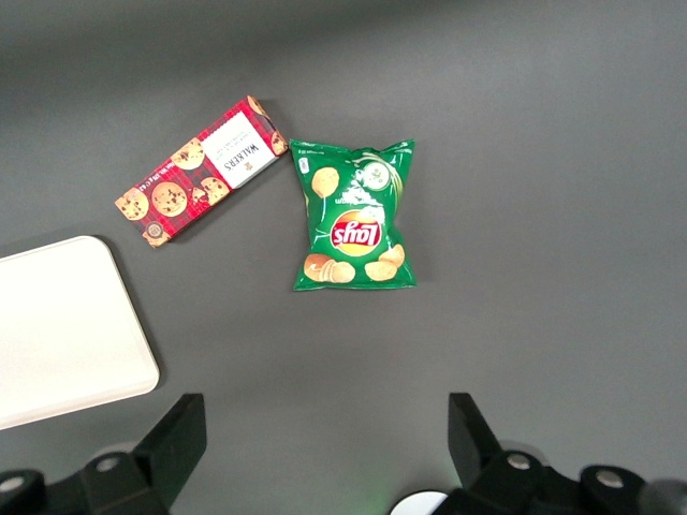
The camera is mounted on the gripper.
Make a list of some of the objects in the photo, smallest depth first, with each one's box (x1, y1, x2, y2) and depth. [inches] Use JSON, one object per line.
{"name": "red cookie box", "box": [115, 95, 288, 248], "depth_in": 19.7}
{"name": "green chip bag", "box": [291, 141, 416, 291], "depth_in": 19.9}

